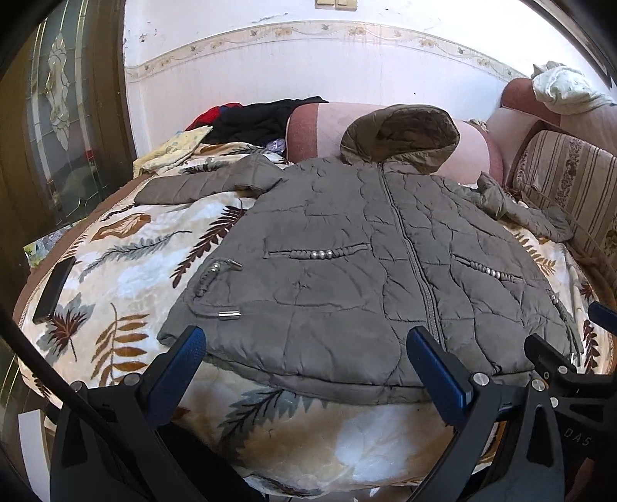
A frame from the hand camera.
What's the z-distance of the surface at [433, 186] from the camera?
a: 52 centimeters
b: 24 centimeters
a
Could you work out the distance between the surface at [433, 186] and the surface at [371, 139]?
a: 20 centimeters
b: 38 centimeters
a
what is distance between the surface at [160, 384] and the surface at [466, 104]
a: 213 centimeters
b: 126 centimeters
b
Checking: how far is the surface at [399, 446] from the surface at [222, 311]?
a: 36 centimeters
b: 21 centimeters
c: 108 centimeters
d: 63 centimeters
b
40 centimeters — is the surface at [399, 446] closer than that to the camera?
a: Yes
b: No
a
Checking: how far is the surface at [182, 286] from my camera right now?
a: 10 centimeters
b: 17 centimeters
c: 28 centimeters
c
